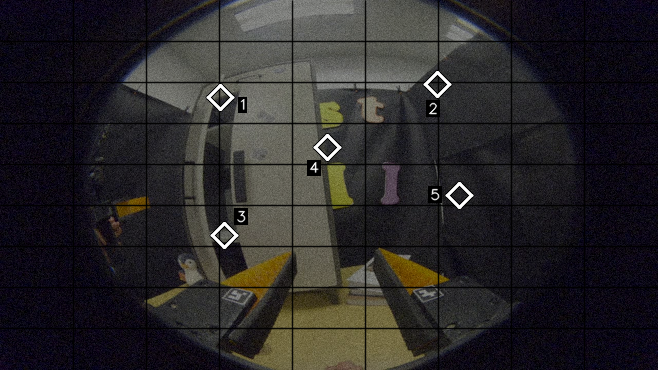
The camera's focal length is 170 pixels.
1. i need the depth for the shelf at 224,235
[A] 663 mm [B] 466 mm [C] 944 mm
B
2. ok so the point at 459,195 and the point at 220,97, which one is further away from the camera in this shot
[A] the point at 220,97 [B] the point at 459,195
B
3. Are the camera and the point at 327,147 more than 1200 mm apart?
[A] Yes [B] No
B
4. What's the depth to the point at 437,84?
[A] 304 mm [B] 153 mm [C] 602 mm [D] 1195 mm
C
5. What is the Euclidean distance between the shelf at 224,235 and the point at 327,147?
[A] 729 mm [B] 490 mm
A
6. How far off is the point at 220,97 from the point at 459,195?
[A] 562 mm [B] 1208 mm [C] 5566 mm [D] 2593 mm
B
